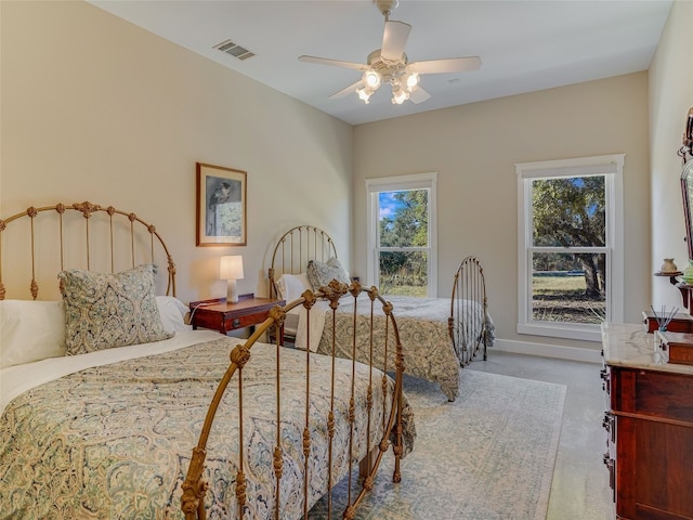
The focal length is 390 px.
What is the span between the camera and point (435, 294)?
517cm

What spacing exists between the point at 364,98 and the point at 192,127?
1669mm

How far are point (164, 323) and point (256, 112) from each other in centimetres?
248

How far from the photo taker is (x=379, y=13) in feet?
9.52

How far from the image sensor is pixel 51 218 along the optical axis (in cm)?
263

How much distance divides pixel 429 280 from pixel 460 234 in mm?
735

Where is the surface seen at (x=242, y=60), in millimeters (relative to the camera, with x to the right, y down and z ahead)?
(-985, -1883, 3678)

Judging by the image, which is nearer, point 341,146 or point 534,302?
point 534,302

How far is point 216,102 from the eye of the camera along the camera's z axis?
373 centimetres

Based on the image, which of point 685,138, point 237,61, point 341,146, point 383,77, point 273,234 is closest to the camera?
point 685,138

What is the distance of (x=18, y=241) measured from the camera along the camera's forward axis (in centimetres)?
248

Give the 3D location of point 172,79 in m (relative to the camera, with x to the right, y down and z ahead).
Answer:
(-1.49, -1.55, 3.36)

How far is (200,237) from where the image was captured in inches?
141

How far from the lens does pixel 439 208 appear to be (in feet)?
16.9

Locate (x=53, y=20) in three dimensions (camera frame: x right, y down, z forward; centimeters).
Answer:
(-197, -161, 262)

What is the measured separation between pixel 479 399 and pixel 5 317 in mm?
3327

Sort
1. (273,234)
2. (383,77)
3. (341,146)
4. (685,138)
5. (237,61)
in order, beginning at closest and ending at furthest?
(685,138) < (383,77) < (237,61) < (273,234) < (341,146)

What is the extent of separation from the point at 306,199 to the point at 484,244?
89.9 inches

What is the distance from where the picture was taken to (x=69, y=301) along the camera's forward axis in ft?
7.28

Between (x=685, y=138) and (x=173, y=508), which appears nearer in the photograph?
(x=173, y=508)

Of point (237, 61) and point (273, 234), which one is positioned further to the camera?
point (273, 234)

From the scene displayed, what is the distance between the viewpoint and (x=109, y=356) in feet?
7.01

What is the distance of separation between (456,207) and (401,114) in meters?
1.49
